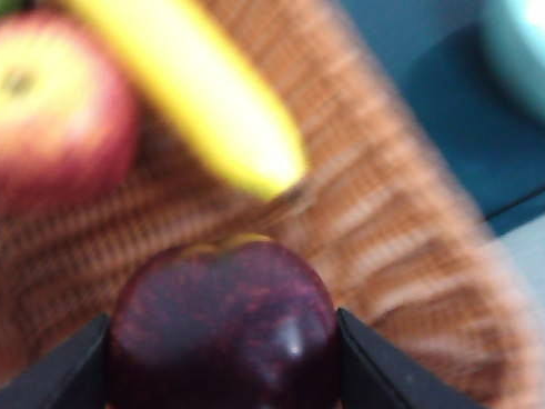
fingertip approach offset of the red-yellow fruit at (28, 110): 5.8 cm
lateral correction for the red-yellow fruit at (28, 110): left
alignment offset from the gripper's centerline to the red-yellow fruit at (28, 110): left 6.4 cm / up 4.3 cm
